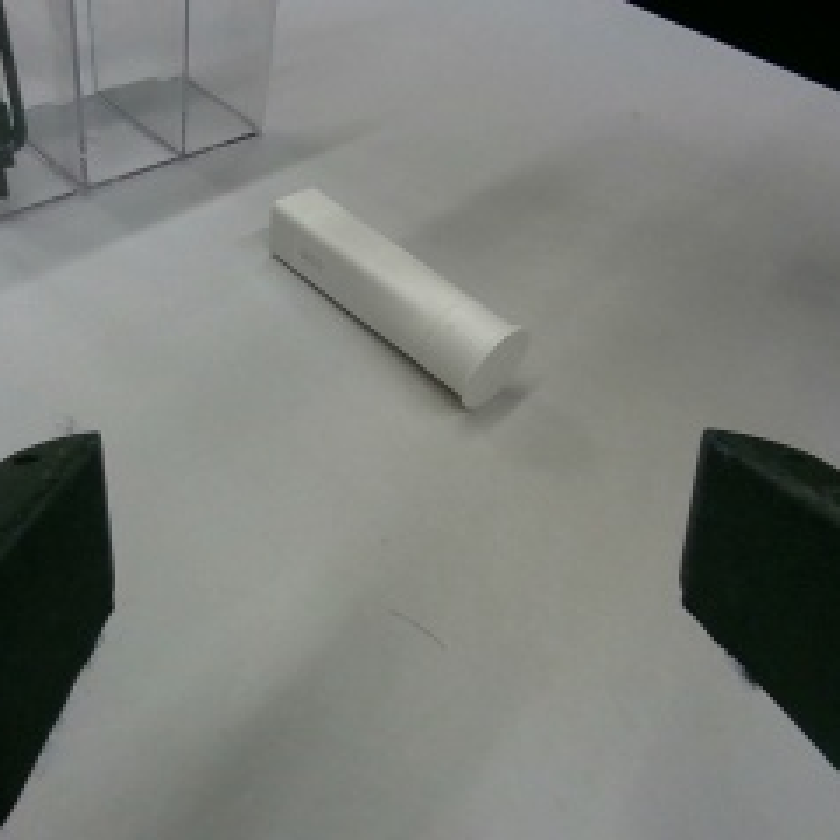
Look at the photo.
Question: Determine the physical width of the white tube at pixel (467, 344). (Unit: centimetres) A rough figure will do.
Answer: 2 centimetres

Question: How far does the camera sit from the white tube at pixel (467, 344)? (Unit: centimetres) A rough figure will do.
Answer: 20 centimetres

